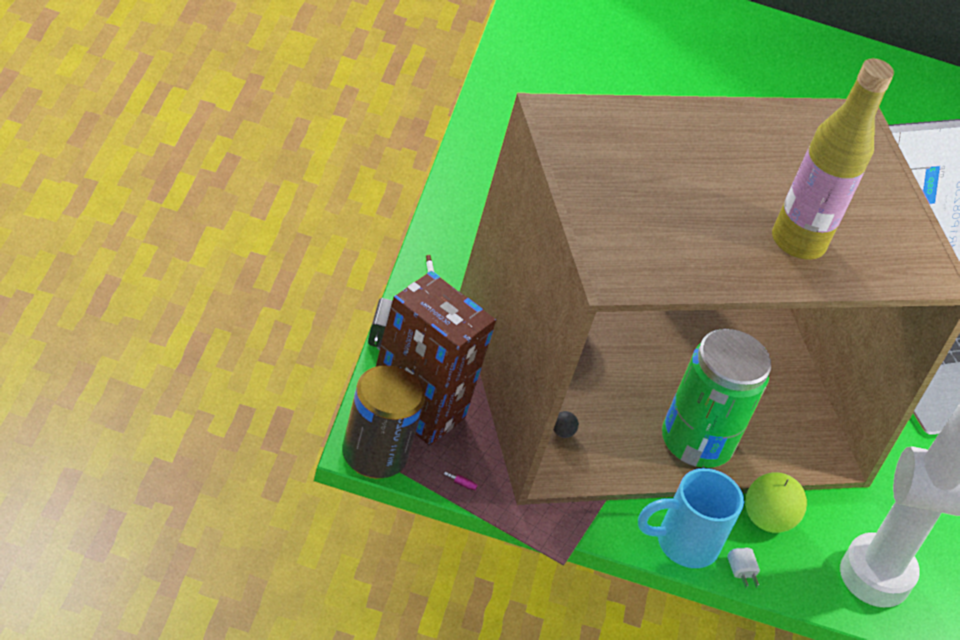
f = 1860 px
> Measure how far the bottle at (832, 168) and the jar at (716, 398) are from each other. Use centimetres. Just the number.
32
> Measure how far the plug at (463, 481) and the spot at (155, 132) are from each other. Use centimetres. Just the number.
185
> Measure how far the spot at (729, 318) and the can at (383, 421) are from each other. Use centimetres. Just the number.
55
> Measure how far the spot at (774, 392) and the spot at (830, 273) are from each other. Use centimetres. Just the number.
34
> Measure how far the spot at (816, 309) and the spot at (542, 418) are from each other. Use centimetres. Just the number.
48
